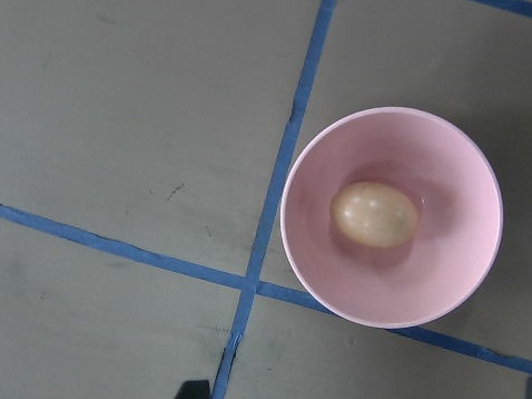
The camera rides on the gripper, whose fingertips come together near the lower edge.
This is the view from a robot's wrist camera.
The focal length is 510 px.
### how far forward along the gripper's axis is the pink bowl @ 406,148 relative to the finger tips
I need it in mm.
About 188 millimetres.

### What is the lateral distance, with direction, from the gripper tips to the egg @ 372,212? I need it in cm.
Right by 2 centimetres.

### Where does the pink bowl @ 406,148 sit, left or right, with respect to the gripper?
Right.

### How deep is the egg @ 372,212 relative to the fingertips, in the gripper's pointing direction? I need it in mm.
About 177 millimetres.

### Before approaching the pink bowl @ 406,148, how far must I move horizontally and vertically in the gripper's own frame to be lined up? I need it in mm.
Right by 42 millimetres, up by 76 millimetres.

